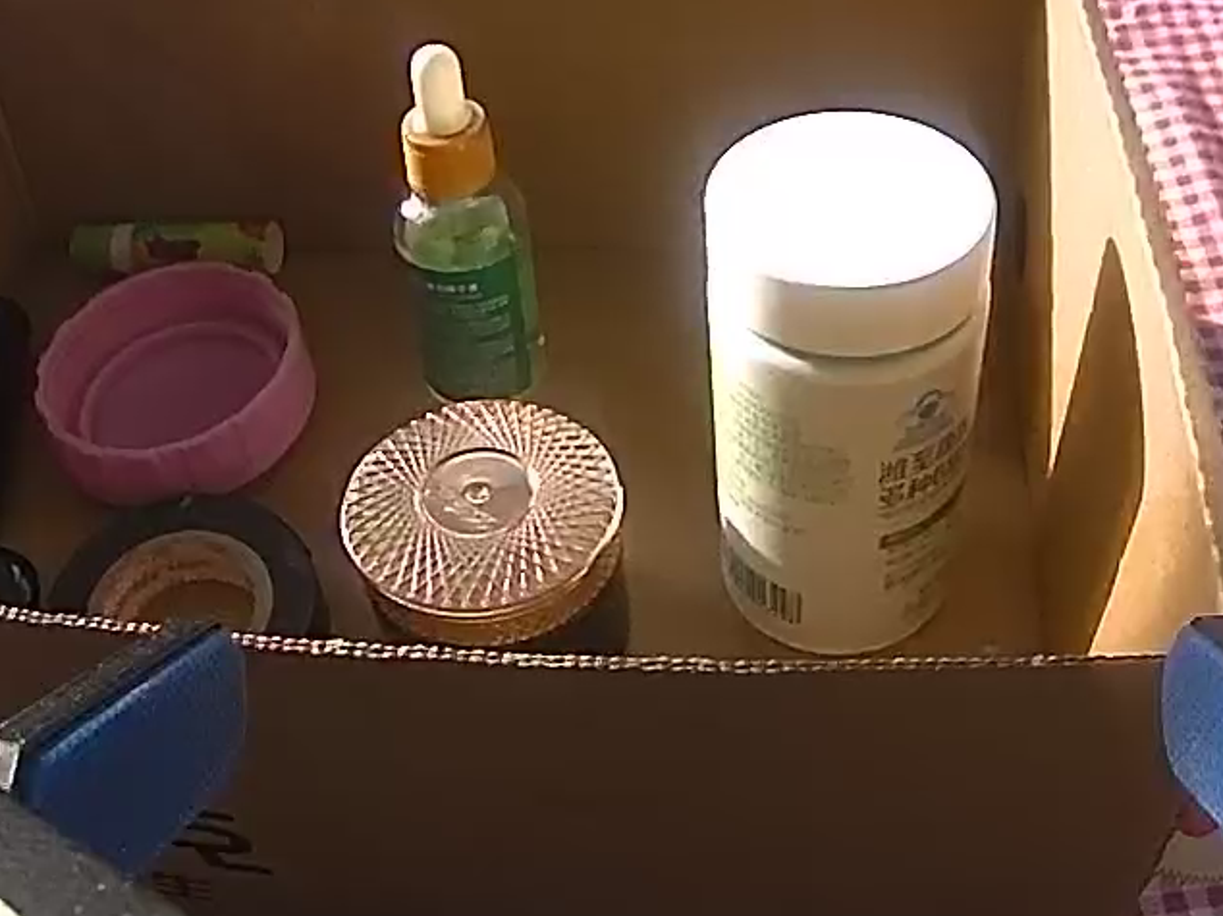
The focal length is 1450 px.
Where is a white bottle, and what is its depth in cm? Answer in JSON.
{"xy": [847, 380], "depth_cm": 23.3}
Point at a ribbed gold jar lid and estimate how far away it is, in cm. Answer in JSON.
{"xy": [485, 515], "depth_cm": 26.4}
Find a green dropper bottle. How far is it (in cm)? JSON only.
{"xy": [465, 236], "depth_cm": 31.1}
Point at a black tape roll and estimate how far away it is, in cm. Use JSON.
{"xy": [182, 577], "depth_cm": 29.1}
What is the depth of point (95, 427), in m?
0.327
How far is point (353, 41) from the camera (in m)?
0.344
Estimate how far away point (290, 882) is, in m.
0.221
